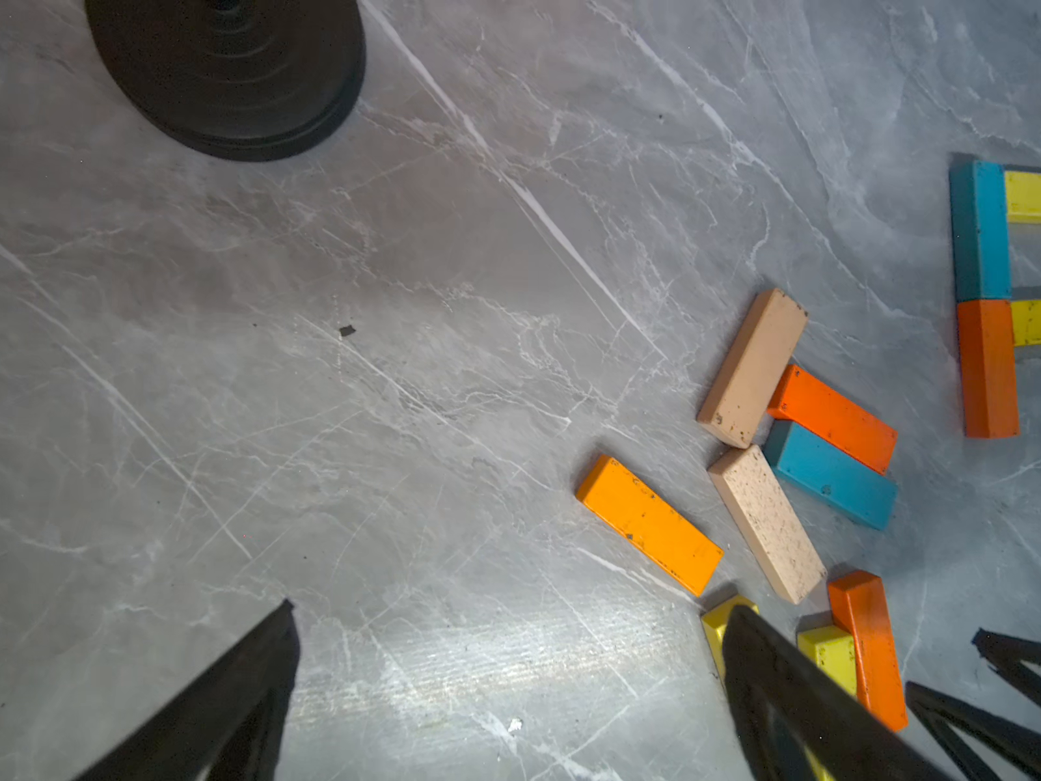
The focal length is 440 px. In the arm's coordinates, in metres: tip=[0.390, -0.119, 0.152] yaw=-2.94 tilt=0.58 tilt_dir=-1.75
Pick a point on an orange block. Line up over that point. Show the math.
Orange block: at (988, 369)
Spot straight below the gripper: (453, 507)
Gap right in the image ~ 0.362 m
Gap up in the image ~ 0.072 m
Image right, in the arm's axes = (cos(yaw), sin(yaw)) = (cos(-2.94), sin(-2.94)) = (-0.980, -0.200)
Image up, in the arm's axes = (-sin(yaw), cos(yaw)) = (0.200, -0.980)
Move = gap right * image right + gap up * image up = 0.362 * (-0.980, -0.200) + 0.072 * (0.200, -0.980) = (-0.340, -0.143) m
Goal = tip + move = (0.390, -0.119) + (-0.340, -0.143) = (0.050, -0.262) m
Distance to move = sqrt((-0.340)**2 + (-0.143)**2) = 0.369 m
Already lined up (within 0.02 m)? 0.369 >= 0.02, so no
